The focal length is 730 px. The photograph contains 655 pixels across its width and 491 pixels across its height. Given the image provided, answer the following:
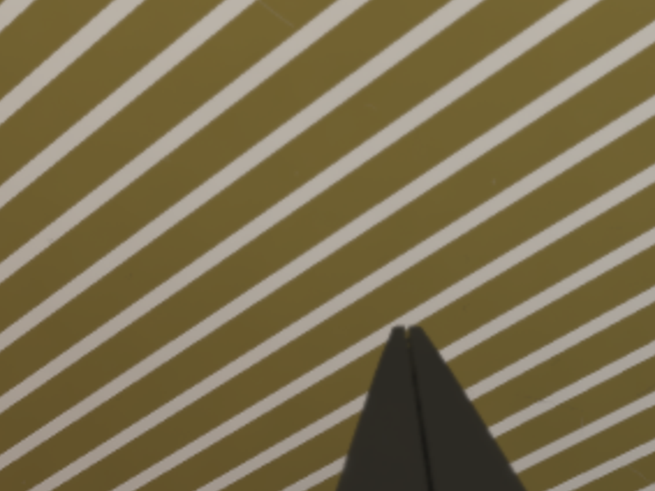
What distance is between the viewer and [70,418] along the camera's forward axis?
0.233m

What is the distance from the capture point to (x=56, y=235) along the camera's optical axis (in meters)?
0.201

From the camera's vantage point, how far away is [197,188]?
0.191 meters

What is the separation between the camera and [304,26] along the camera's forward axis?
168mm

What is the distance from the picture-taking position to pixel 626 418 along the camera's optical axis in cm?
21.9

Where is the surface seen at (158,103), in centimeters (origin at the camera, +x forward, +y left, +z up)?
(18.0, 4.2, 3.6)

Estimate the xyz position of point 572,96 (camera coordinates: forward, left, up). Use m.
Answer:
(0.172, -0.059, 0.036)

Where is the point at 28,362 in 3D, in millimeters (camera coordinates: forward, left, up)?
(223, 89, -35)

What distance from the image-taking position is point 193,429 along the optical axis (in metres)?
0.232

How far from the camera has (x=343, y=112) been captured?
0.582ft

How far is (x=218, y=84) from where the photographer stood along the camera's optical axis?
0.176 m

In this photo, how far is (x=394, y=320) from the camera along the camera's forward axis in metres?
0.207
